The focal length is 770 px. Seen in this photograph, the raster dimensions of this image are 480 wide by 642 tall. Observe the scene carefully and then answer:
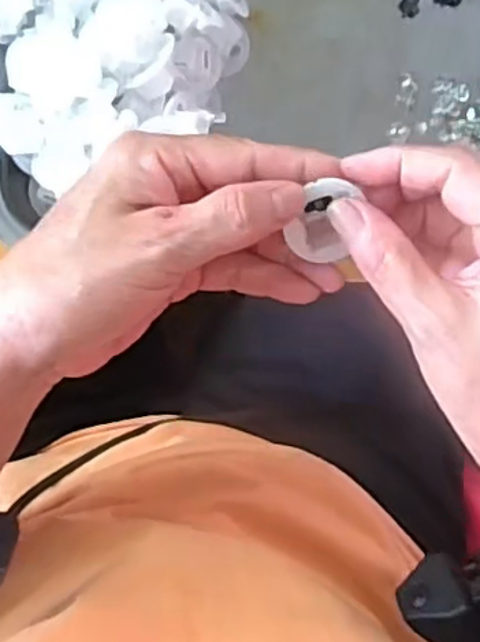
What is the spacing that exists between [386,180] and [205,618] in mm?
185

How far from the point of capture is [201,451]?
0.438 m

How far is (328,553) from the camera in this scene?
386 millimetres

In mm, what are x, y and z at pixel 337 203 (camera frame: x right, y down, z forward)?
(38, -46, 294)

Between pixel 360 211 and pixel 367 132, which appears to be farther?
pixel 367 132

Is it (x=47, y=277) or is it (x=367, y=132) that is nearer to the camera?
(x=47, y=277)

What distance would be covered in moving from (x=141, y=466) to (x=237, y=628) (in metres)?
0.139

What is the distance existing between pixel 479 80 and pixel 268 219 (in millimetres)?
223

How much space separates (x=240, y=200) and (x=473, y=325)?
0.096 meters

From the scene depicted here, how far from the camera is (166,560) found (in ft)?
1.113

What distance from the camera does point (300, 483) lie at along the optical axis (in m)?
0.419

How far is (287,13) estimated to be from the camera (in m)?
0.425

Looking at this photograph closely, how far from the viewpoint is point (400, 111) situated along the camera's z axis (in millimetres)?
435

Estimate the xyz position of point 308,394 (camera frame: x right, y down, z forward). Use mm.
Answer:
(43, 45, 481)

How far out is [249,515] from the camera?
392mm

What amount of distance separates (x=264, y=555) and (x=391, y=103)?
0.255 metres

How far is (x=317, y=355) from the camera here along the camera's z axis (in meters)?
0.473

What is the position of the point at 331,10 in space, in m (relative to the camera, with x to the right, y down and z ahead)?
(0.052, -0.175, 0.428)

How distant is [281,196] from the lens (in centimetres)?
28.8

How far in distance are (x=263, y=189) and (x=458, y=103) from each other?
0.664ft
